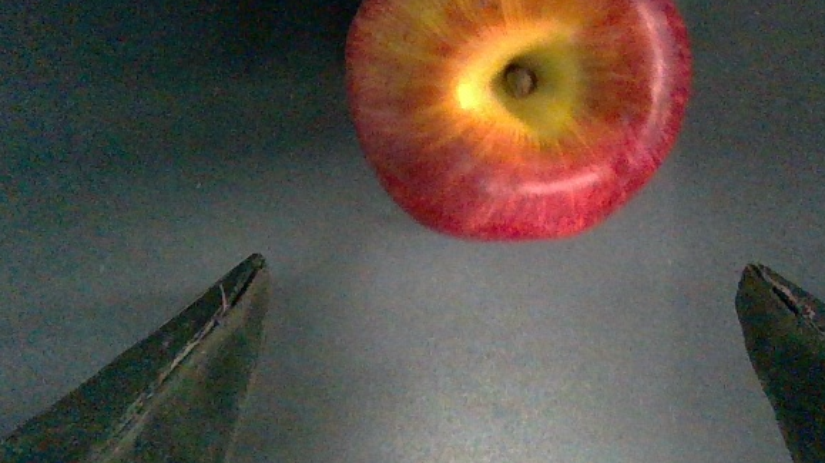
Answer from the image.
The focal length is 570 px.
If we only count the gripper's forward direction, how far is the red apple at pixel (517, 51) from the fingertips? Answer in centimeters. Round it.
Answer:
Still 3 centimeters.
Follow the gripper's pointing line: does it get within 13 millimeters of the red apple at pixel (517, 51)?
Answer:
No
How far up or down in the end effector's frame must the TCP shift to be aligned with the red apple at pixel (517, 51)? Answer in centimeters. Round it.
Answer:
The gripper should go 3 centimeters up.
